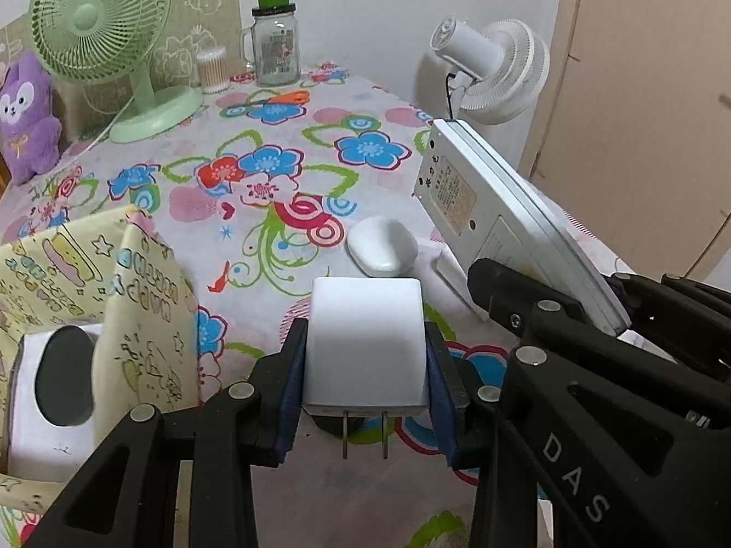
### If this photo were flipped vertically, which side would the yellow cartoon-print gift bag at <84, 296> be on, right or left?
A) right B) left
B

### Drag the yellow cartoon-print gift bag at <84, 296> horizontally toward the nearest side edge of the frame. Which of its sides is at the front, right or left?
A) right B) left
B

